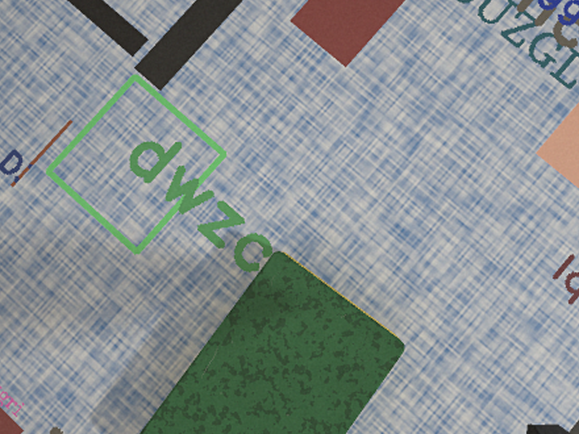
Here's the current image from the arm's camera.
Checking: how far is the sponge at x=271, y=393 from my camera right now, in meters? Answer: 0.237 m
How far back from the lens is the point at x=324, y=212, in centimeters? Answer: 26.7 cm
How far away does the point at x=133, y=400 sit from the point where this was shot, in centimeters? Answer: 26.6 cm
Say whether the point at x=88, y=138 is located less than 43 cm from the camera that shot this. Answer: Yes
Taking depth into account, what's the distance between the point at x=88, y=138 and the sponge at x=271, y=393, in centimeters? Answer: 15.3 cm
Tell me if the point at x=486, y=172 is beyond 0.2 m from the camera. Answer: Yes
